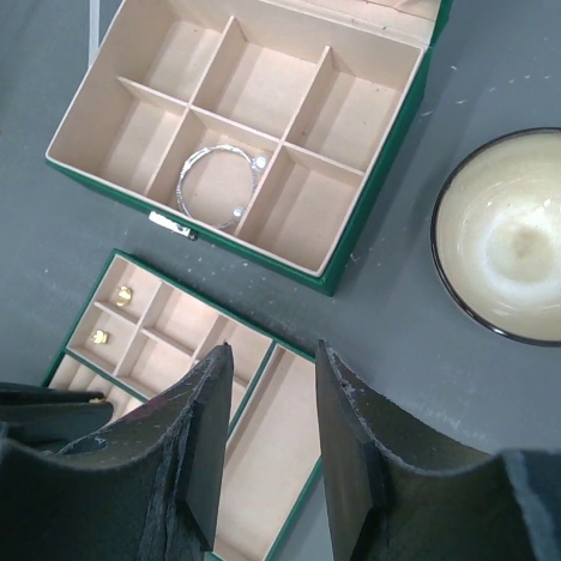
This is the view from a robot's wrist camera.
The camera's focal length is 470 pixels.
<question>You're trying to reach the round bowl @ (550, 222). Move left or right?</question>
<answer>Right</answer>
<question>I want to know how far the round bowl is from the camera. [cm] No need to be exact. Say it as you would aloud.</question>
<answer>Thirty-one centimetres</answer>
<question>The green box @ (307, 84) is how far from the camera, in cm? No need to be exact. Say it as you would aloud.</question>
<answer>Thirty-seven centimetres</answer>
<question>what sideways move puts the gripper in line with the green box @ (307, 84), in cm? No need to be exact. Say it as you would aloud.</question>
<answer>Right: two centimetres</answer>
